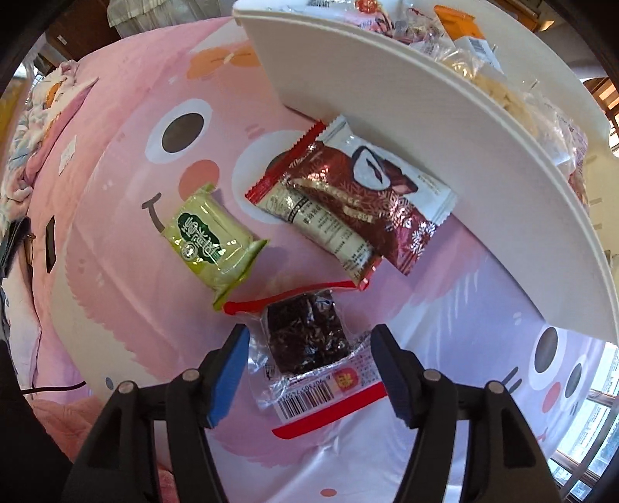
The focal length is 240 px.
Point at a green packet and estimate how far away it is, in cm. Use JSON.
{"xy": [209, 236], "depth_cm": 13.0}
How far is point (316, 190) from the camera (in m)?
0.12
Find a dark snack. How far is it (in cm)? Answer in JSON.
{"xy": [305, 336], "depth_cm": 11.8}
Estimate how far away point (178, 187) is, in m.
0.14
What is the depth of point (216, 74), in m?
0.16
